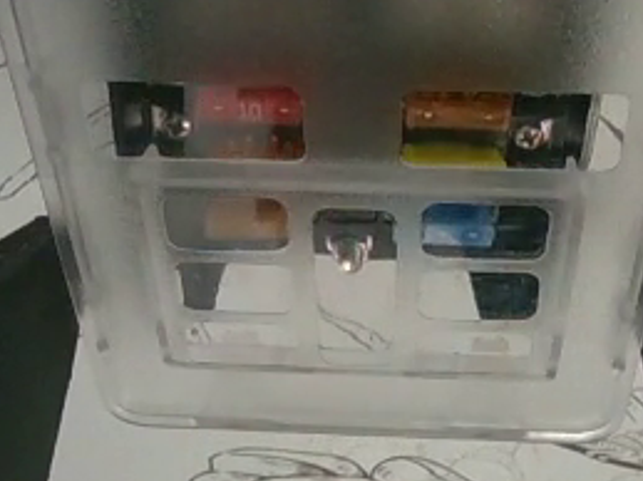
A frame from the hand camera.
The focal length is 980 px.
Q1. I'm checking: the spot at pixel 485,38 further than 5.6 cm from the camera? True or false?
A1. true

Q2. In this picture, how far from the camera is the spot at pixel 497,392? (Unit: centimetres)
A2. 14.7 cm

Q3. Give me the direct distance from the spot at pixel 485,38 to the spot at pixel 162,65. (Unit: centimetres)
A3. 3.8 cm

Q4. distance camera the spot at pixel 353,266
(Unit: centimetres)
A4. 13.4 cm

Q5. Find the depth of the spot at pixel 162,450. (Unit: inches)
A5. 10.7 in

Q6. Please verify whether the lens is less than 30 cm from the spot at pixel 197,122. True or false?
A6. true

